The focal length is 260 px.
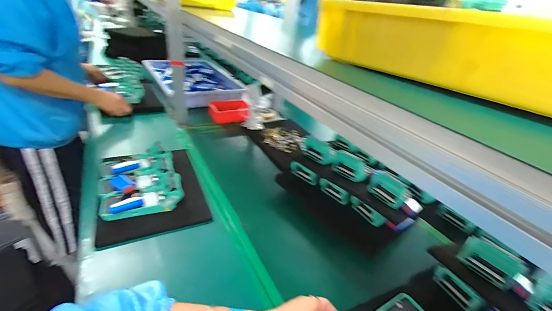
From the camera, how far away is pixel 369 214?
675mm

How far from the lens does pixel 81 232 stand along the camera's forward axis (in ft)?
1.85

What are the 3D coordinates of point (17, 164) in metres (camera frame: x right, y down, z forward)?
(-0.879, 0.031, 0.868)

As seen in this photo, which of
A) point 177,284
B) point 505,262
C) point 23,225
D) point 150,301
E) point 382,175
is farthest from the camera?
point 23,225

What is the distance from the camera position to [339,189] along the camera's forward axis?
685 millimetres

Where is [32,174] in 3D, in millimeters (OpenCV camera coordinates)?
(-846, 64, 888)

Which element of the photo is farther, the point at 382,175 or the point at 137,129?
the point at 137,129

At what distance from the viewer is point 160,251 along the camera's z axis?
0.57m

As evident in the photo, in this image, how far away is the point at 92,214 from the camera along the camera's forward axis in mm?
596

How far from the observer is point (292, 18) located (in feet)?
3.78

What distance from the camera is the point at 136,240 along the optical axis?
21.86 inches

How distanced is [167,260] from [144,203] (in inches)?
5.59

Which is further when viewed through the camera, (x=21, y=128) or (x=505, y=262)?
(x=21, y=128)

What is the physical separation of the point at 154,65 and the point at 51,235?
0.89 meters

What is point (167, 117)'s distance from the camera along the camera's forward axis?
3.551 ft

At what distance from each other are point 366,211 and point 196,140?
2.060ft

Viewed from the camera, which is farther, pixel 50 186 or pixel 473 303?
pixel 50 186

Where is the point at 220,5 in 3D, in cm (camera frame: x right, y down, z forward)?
(-24.1, -64.8, 110.2)

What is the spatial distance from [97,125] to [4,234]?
448 millimetres

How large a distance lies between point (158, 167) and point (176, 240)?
8.80 inches

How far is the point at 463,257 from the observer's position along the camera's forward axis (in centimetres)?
50.2

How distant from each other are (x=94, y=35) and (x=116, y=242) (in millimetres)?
2247

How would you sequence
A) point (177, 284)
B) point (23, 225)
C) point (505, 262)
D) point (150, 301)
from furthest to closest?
point (23, 225)
point (177, 284)
point (505, 262)
point (150, 301)
